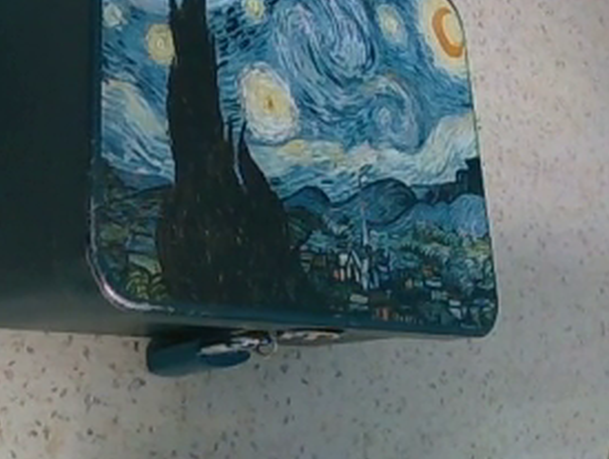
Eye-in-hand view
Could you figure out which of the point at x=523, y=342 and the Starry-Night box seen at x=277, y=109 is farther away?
point at x=523, y=342
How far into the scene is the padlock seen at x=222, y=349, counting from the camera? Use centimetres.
27.1
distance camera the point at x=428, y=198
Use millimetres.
296
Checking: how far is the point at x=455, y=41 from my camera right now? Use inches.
13.0
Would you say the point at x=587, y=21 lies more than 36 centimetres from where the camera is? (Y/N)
Y
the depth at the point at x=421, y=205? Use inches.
11.5
